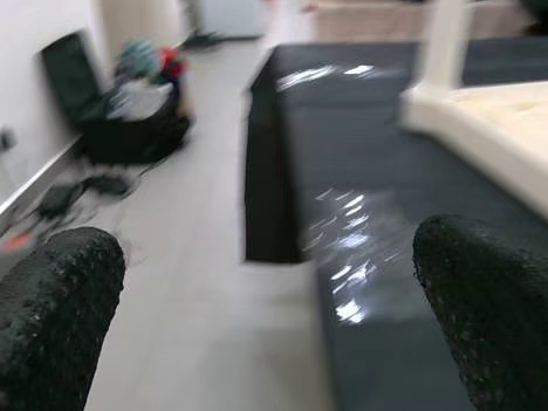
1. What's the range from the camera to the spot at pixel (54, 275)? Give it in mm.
From the lens, the spot at pixel (54, 275) is about 73 millimetres away.
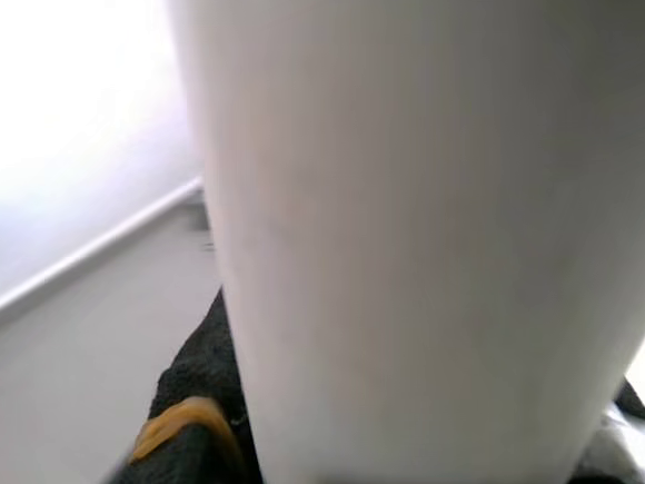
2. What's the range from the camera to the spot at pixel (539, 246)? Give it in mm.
From the lens, the spot at pixel (539, 246) is about 41 millimetres away.
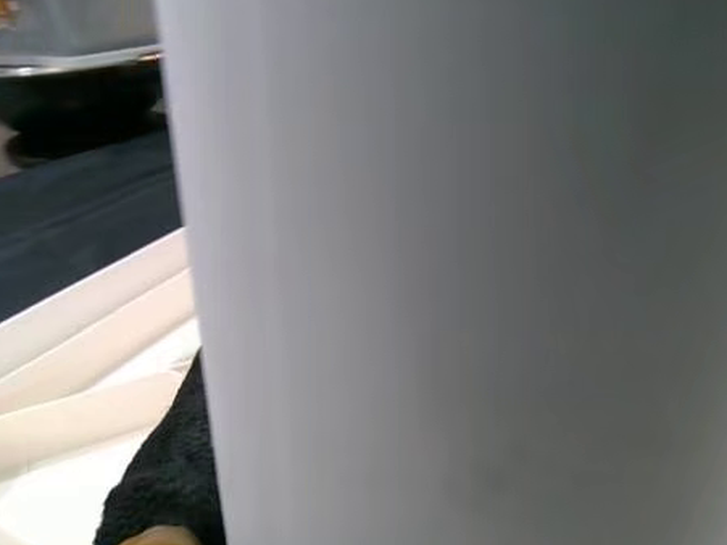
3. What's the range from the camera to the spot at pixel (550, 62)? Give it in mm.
From the lens, the spot at pixel (550, 62) is about 44 millimetres away.
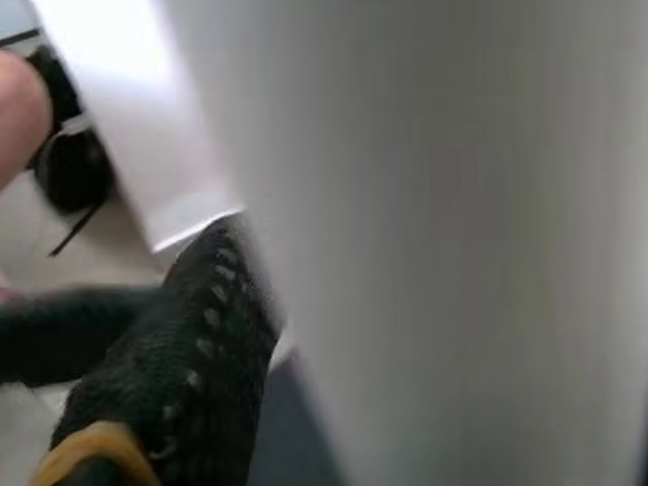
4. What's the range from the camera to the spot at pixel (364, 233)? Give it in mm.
From the lens, the spot at pixel (364, 233) is about 58 millimetres away.
